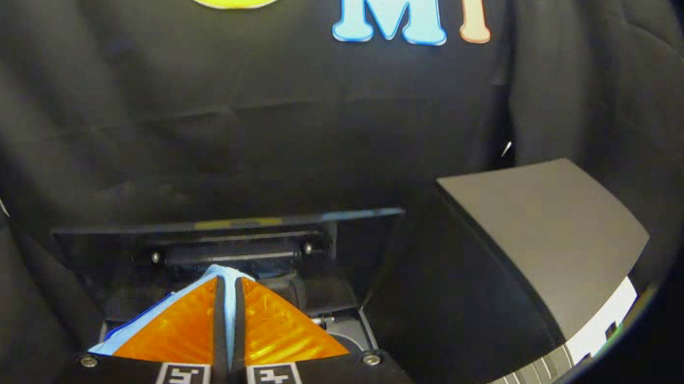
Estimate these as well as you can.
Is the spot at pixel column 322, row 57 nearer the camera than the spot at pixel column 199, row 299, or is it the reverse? the spot at pixel column 199, row 299
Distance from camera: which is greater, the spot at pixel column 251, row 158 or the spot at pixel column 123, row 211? the spot at pixel column 251, row 158
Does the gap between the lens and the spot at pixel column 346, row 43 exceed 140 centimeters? no
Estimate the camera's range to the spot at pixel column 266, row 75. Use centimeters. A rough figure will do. approximately 69 centimeters
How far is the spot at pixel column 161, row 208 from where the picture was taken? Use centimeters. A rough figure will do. approximately 70 centimeters
